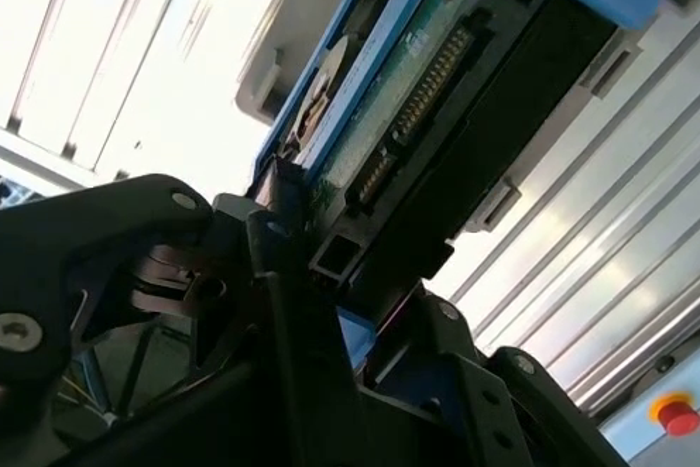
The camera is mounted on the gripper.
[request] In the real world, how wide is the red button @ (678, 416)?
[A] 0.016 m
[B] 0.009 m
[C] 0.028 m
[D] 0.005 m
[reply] C
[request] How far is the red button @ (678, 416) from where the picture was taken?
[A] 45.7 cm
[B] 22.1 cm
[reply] A
